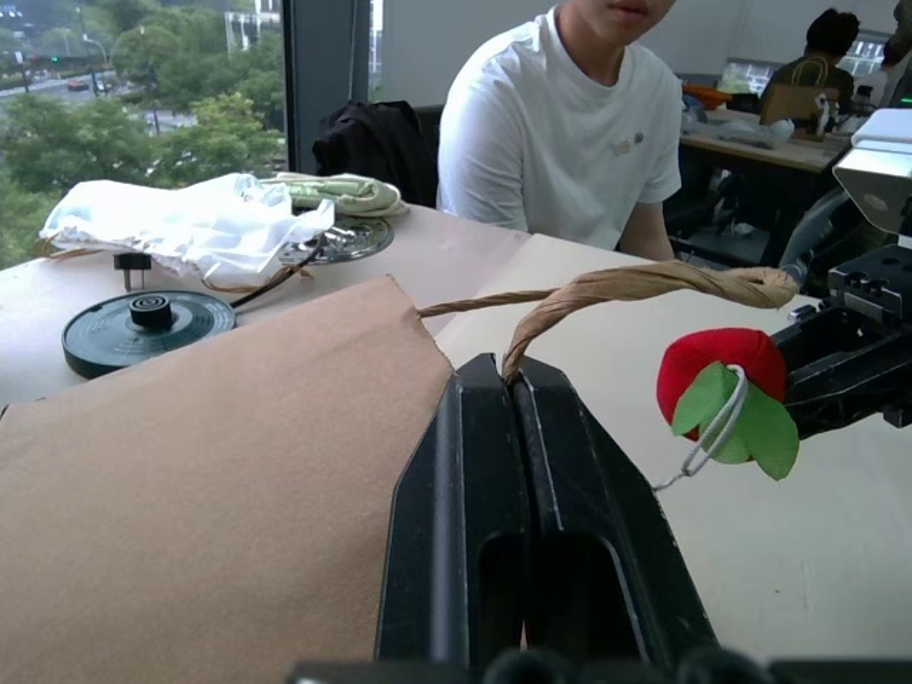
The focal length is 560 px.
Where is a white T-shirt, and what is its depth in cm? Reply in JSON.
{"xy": [563, 123], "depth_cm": 85.5}
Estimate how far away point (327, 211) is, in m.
0.57
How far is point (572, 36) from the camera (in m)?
0.82
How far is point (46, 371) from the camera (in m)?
0.39
